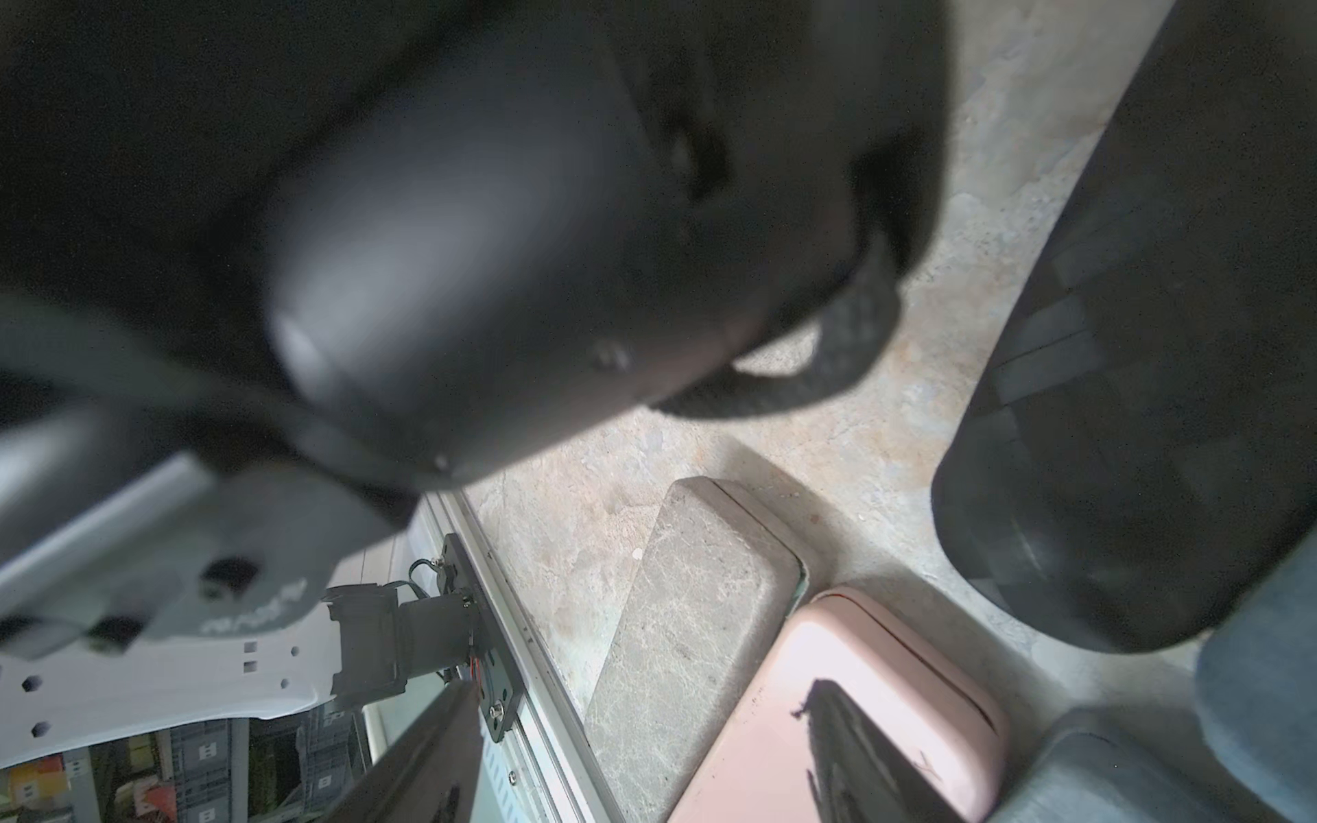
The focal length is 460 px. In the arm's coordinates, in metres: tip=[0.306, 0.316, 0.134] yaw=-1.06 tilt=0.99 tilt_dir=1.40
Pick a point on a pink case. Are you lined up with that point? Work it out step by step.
Pink case: pixel (844, 641)
Where the gripper would land if lowered straight down: (856, 614)
Offset right in the picture: about 0.000 m
Offset up in the picture: about -0.007 m
Picture right, in the arm's axes = (cos(yaw), sin(yaw)) = (cos(-1.06), sin(-1.06)) = (0.489, -0.872)
Picture up, in the arm's axes = (-sin(yaw), cos(yaw)) = (0.872, 0.489)
Move = offset right * picture right + offset up * picture up = 0.000 * (0.489, -0.872) + (-0.007) * (0.872, 0.489) = (-0.006, -0.003) m
New position = tip + move = (0.306, 0.316) + (-0.006, -0.003) = (0.300, 0.313) m
Length of the move = sqrt((-0.006)^2 + (-0.003)^2) = 0.007 m
Lined up (within 0.02 m)? 0.007 < 0.02, so yes
